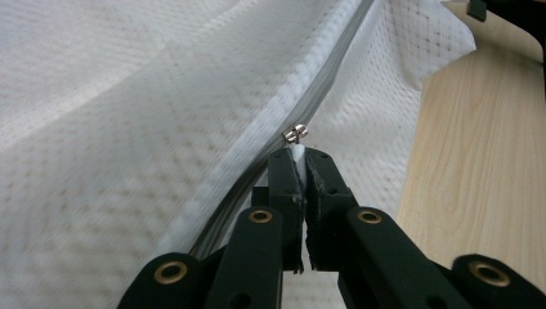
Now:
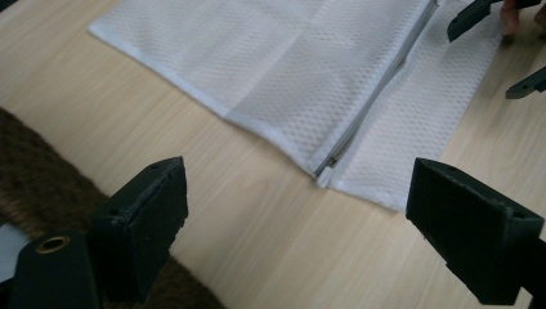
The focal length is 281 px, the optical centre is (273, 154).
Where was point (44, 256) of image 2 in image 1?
on the gripper
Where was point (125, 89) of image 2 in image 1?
out of view
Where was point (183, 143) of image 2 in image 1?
out of view
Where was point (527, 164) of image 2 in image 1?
[473, 224]
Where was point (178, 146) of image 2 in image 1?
out of view
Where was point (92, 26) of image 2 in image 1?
out of view
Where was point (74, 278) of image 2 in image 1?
on the gripper
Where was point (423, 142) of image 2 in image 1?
hidden
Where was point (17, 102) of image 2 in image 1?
out of view
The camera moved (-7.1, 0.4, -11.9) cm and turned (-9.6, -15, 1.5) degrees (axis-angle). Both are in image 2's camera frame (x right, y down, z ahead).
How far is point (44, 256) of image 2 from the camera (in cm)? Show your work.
Match in image 1: it moves with the camera, so can't triangulate
Depth ≈ 5.7 cm
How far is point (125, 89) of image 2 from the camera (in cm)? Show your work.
Match in image 1: out of view, so can't triangulate
Depth ≈ 28.1 cm
